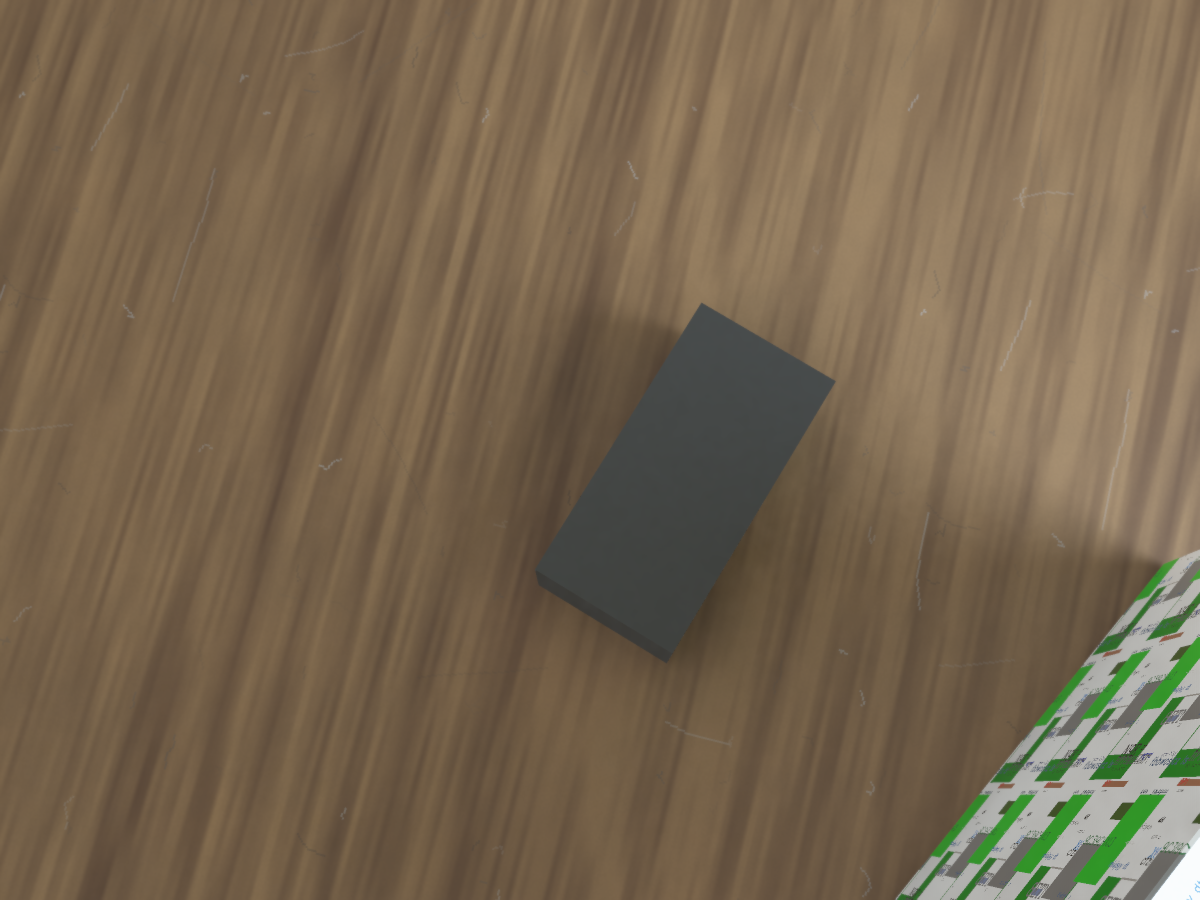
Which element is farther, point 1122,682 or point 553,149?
point 553,149

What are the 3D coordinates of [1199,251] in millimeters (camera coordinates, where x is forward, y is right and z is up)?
(568, 205, 68)

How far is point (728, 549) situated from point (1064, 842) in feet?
0.474

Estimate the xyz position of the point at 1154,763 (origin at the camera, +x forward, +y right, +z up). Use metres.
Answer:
(0.384, 0.128, -0.072)

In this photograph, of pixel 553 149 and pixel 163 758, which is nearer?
pixel 163 758

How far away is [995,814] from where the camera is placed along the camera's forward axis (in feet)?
1.602

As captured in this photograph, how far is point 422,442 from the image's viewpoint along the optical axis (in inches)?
21.77

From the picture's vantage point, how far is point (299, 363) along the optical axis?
0.558 meters

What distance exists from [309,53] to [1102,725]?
34.5cm

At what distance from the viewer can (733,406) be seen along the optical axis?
1.695 ft

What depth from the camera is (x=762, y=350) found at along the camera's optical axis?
52.0 cm

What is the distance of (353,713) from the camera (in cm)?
53.5

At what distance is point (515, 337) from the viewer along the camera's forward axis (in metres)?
0.560

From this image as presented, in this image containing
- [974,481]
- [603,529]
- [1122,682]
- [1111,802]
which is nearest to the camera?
[1111,802]

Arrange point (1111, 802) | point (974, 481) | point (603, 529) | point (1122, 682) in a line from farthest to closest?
point (974, 481) > point (603, 529) > point (1122, 682) > point (1111, 802)

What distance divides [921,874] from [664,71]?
0.283m

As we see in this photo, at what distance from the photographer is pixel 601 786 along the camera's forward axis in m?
0.531

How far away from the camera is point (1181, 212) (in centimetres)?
57.1

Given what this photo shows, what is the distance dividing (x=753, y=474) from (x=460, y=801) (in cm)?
14.0

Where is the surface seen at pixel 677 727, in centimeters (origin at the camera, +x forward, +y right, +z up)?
(53.4, 2.5, -8.9)

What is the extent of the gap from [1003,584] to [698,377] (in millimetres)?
124

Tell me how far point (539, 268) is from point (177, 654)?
0.575 feet
